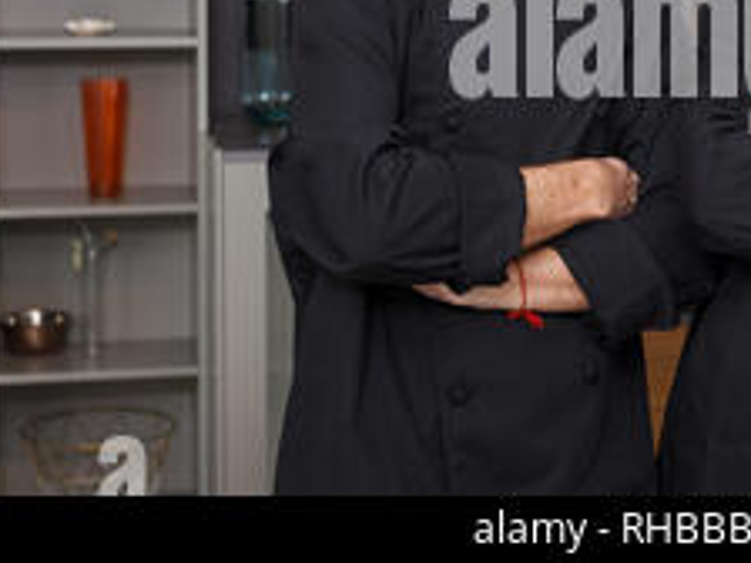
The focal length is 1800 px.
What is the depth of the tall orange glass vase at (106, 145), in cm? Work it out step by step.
Edges: (103, 75), (103, 201)
Physical span ~ 28.4 cm
Span in pixels = 201 - 75 = 126 px
Distance from the camera = focal length * physical span / span in pixels = 1800 * 28.4 / 126 = 405.7 cm
